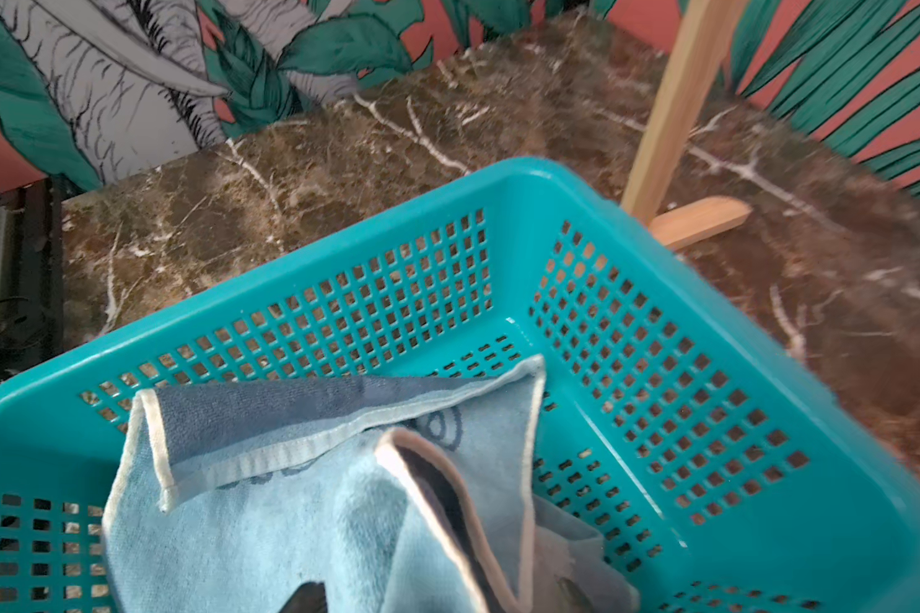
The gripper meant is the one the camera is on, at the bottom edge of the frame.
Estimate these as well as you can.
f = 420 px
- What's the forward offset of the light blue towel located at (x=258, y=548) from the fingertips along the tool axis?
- 3.9 in
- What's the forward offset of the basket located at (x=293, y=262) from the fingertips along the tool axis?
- 6.6 in
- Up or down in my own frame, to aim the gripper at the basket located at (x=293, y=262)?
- up
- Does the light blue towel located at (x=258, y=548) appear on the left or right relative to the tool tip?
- left
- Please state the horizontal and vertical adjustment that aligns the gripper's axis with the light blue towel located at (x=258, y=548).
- 3.8 in to the left / 4.0 in down
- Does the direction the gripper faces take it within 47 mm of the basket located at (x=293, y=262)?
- no
